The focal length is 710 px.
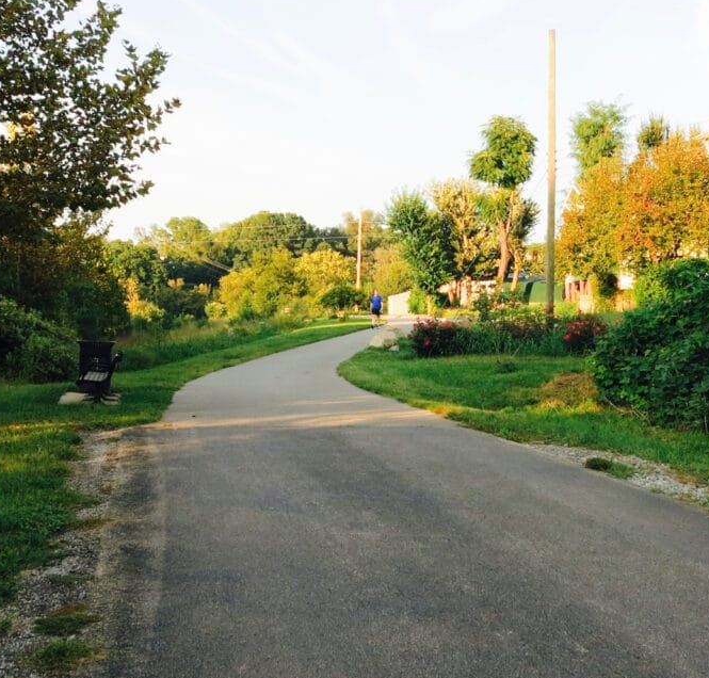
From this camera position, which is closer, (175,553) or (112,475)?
(175,553)

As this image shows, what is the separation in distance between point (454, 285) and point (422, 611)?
1736 inches

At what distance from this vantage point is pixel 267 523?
544 cm

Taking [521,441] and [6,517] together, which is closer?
[6,517]

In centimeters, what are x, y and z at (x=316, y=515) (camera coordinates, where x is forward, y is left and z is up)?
(565, 29, -139)

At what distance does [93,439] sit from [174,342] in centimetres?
1585

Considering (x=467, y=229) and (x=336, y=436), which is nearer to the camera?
(x=336, y=436)

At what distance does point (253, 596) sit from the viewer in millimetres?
4050

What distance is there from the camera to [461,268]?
45.7 m

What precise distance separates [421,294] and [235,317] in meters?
12.7

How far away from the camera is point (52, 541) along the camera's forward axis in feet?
17.0

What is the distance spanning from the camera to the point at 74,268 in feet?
73.2

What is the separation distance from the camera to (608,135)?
164 ft

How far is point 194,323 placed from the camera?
34.4 m

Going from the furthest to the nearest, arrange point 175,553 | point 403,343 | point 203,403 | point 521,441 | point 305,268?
point 305,268
point 403,343
point 203,403
point 521,441
point 175,553

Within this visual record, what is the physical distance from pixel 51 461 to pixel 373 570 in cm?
436

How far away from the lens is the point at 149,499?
6.27m

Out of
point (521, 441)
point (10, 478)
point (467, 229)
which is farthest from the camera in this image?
point (467, 229)

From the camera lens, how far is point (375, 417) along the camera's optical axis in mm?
10679

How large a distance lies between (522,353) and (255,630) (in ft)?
54.6

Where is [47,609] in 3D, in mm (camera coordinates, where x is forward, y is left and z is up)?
(4032, 1669, -1473)

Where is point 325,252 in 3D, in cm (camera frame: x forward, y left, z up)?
(6317, 250, 781)

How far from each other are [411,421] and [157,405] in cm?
442
